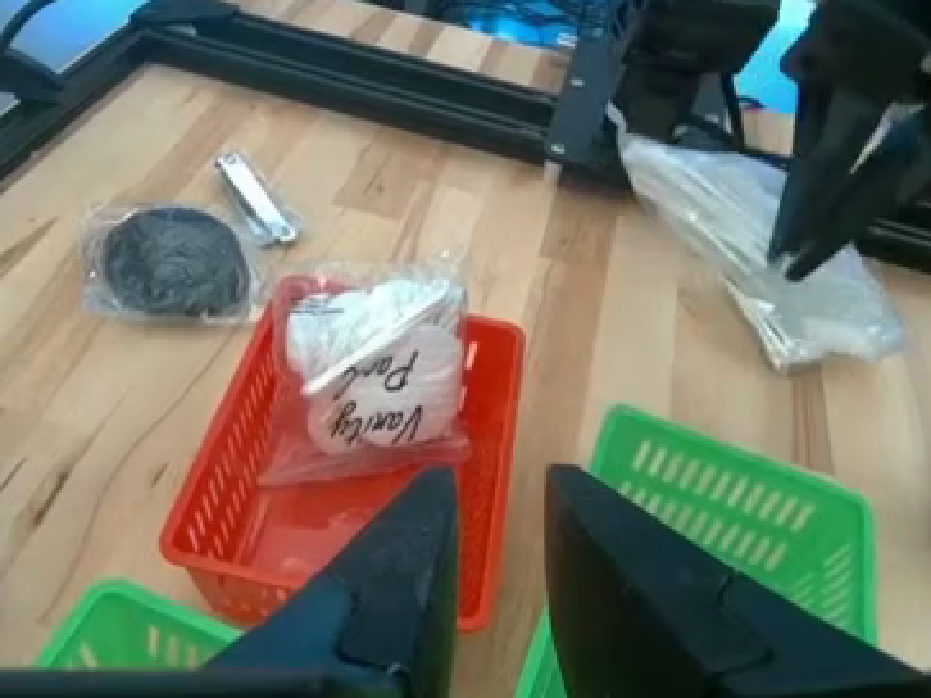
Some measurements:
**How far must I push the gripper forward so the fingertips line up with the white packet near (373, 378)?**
9.1 in.

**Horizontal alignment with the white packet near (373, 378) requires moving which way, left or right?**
Left.

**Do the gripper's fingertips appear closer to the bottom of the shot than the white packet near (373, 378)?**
Yes.

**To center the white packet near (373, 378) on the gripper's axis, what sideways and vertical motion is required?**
1.5 in left, 2.9 in down.

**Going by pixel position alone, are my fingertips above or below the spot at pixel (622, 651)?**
Above.

